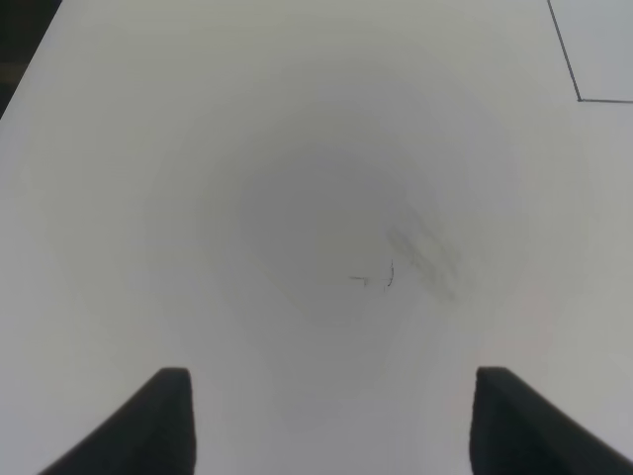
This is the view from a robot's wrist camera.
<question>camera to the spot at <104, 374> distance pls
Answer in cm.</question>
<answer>36.5</answer>
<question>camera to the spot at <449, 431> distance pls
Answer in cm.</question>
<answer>34.2</answer>
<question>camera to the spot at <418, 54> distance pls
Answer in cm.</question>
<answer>51.7</answer>
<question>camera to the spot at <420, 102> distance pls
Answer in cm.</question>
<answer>48.7</answer>
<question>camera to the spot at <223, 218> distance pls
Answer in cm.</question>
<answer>42.7</answer>
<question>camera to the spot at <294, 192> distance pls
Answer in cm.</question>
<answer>43.9</answer>
